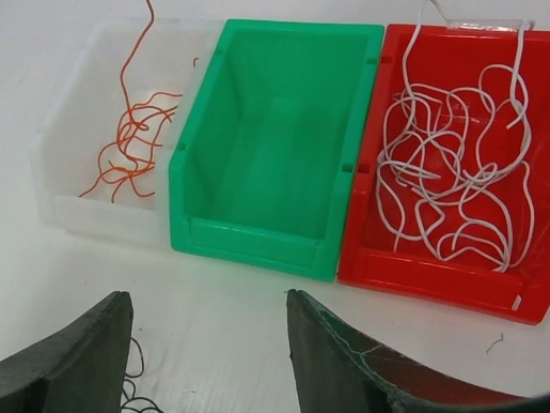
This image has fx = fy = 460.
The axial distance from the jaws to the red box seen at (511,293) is 6.7 cm.
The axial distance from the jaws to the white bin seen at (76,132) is 23.8 cm.
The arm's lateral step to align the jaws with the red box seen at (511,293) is 17.7 cm to the right.
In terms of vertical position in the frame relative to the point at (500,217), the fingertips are further down.
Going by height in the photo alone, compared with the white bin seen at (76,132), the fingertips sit lower.
